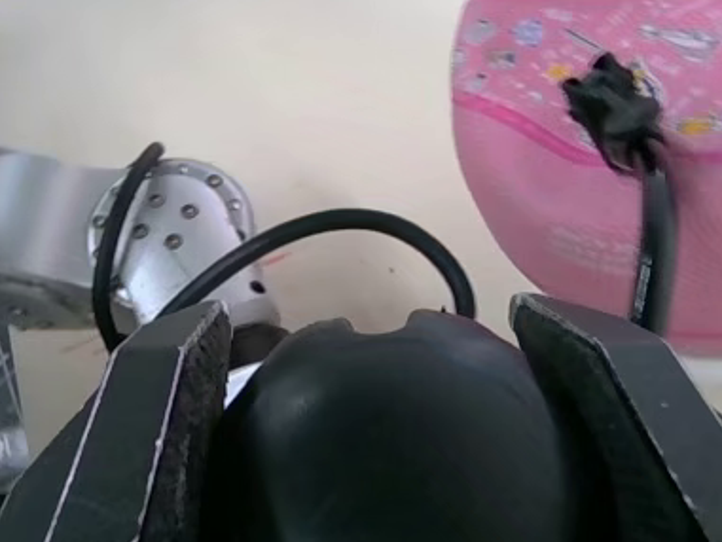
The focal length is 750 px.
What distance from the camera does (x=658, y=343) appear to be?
7.7 cm

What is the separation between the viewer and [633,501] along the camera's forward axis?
2.68 inches

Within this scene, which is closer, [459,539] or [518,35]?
[459,539]

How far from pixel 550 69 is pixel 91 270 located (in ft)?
0.55

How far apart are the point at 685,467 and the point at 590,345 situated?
0.056 ft

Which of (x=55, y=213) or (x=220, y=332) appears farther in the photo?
(x=55, y=213)

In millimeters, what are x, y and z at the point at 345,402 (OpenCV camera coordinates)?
(-2, 13, 73)

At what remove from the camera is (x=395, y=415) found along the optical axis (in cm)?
7.2

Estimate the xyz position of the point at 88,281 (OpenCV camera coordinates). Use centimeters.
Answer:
(-9.1, 0.4, 24.4)

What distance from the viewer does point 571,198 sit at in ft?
0.76

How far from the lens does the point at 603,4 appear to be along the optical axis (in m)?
0.24

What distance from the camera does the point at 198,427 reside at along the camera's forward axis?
7.7cm

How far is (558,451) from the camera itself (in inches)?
2.88

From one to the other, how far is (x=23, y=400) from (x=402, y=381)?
290 millimetres

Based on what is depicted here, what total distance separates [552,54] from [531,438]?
20.6 centimetres

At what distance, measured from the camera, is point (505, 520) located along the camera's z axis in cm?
6.7

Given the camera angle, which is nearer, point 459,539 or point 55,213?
point 459,539

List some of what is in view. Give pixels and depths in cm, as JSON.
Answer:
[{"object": "black handle", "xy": [404, 529], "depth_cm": 6.6}]
